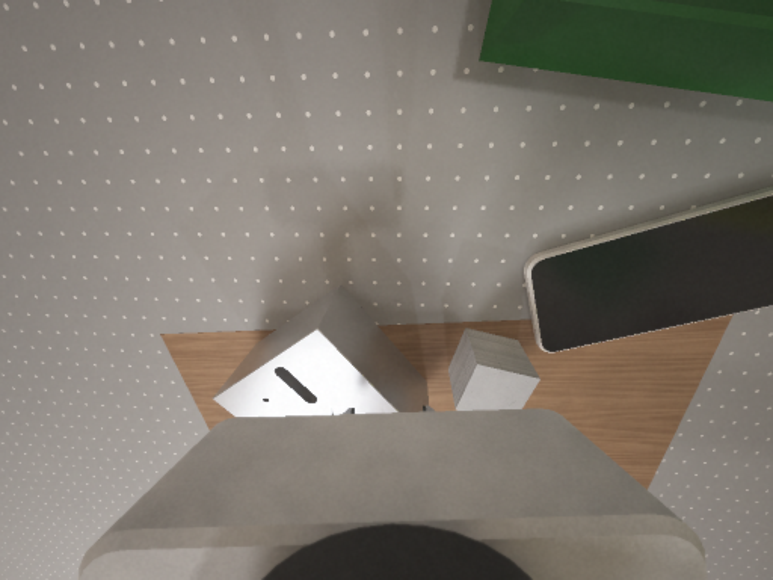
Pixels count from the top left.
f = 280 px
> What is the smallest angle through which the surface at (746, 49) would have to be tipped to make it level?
90°
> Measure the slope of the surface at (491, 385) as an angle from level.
0°
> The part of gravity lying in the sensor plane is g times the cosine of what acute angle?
64°
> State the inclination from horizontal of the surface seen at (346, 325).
90°
